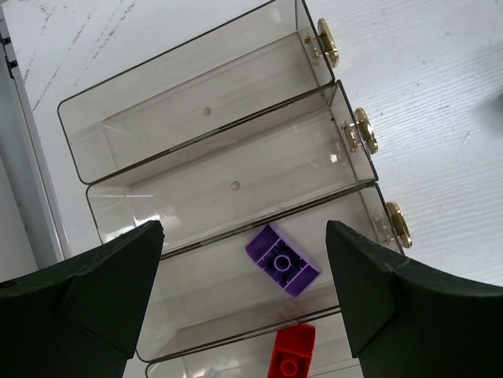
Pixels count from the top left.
From the end effector fingertips to the purple lego located at x=281, y=260 it is 122 millimetres.
The red lego located at x=294, y=344 sits 155 millimetres from the gripper's fingertips.
